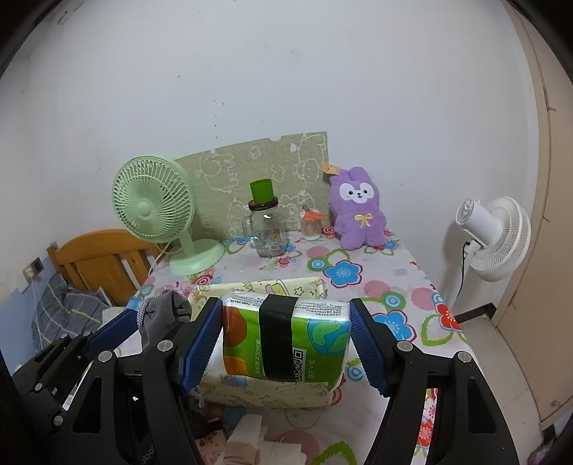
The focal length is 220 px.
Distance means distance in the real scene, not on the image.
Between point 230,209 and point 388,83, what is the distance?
60.9cm

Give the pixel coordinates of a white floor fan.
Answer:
(494, 236)

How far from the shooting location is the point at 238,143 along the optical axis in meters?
0.556

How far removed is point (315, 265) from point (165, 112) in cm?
60.9

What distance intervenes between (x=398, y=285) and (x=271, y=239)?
30.9 centimetres

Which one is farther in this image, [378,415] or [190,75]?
[190,75]

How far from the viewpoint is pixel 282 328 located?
102 mm

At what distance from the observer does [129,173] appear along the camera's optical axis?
369 millimetres

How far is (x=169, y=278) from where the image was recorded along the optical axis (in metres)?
0.534

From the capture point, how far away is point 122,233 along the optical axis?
0.653 m

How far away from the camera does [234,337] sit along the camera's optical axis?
0.112 m

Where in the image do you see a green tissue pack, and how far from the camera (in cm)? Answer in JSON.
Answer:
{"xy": [287, 340], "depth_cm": 10.1}

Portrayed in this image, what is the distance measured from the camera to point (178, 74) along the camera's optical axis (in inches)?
17.31

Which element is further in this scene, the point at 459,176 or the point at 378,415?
the point at 459,176

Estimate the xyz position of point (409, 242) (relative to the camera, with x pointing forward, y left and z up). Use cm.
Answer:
(68.7, -43.8, 1.0)

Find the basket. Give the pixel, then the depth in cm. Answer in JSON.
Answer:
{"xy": [265, 392], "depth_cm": 19.1}

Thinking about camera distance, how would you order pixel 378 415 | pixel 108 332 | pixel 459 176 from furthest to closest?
pixel 459 176 → pixel 378 415 → pixel 108 332

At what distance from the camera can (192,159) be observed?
576 mm

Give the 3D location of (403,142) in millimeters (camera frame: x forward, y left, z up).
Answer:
(530, -351, 304)

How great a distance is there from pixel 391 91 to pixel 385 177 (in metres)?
0.268
